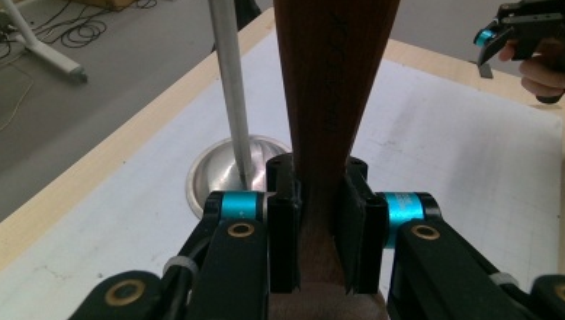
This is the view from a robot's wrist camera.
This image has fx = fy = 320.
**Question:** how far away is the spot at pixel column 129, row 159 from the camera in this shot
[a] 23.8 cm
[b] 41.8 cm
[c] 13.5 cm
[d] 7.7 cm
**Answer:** [b] 41.8 cm

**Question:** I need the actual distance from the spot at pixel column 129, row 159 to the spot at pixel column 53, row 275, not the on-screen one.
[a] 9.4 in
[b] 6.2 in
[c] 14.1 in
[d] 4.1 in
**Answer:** [b] 6.2 in

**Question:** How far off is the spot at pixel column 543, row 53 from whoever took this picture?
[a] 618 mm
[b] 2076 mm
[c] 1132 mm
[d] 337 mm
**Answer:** [d] 337 mm

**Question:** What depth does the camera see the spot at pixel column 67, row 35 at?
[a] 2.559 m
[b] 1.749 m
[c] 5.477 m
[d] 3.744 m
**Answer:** [b] 1.749 m

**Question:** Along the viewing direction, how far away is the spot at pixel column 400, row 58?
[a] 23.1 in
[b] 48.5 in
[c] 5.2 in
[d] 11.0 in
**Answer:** [a] 23.1 in

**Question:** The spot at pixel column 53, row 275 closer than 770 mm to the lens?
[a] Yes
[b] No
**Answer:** [a] Yes

